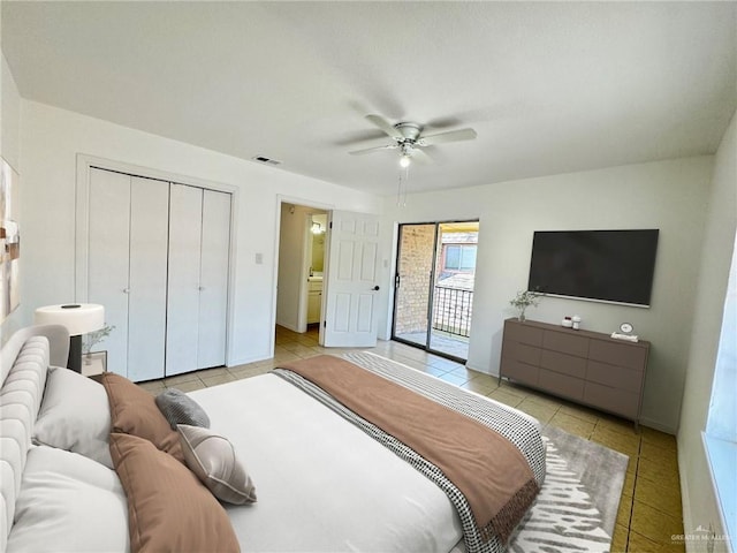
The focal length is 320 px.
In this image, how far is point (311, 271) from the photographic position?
606 centimetres

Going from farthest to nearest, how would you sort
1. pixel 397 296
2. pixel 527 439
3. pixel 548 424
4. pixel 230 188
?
1. pixel 397 296
2. pixel 230 188
3. pixel 548 424
4. pixel 527 439

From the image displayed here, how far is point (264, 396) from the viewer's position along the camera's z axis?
187 cm

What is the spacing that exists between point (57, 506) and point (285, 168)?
12.0 ft

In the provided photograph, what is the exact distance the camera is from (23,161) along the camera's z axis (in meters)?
2.46

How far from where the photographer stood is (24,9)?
4.89ft

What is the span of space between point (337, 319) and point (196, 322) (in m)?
1.97

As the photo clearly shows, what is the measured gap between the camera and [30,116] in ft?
8.02

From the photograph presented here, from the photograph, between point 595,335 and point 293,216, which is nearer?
point 595,335

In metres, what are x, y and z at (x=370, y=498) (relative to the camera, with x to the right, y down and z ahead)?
(0.01, 0.81, 1.16)

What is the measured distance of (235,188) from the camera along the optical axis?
11.8 feet

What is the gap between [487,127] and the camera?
2.43m

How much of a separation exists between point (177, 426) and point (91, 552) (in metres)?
0.55

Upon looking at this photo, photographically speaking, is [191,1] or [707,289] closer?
[191,1]

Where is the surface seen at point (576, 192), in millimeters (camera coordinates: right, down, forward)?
(2234, -897, 3414)

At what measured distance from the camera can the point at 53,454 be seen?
37.3 inches

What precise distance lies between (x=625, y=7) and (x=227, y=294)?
3.86 metres

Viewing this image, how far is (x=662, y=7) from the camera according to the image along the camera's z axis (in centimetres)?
127

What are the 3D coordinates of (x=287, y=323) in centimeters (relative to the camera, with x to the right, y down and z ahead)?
(-155, 89, 607)

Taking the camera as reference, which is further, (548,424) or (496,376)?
(496,376)

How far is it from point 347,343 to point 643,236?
3778mm

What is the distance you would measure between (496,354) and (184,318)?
370 cm

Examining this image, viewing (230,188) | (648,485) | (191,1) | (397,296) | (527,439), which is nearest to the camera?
(191,1)
